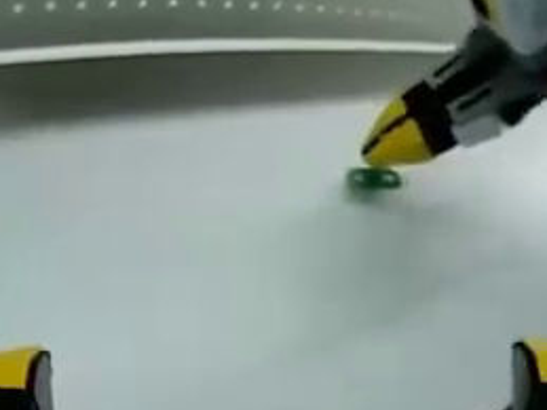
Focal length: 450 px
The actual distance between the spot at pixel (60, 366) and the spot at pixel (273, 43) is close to 350 mm.
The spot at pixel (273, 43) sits 425 mm from the camera.
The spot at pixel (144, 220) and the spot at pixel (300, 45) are 271 mm apart.
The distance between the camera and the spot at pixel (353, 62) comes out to 465 mm.
